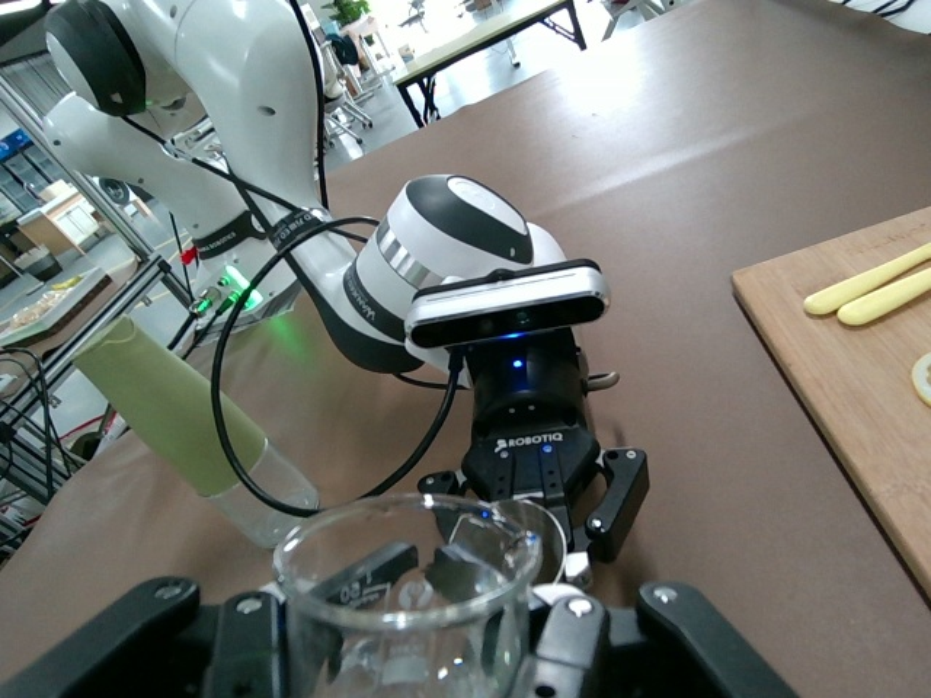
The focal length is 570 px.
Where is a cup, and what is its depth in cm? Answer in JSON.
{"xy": [405, 588], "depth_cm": 13.6}
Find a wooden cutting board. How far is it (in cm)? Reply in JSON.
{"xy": [848, 374], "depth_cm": 36.5}
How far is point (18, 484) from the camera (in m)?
1.289
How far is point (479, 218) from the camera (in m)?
0.356
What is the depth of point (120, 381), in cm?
39.9
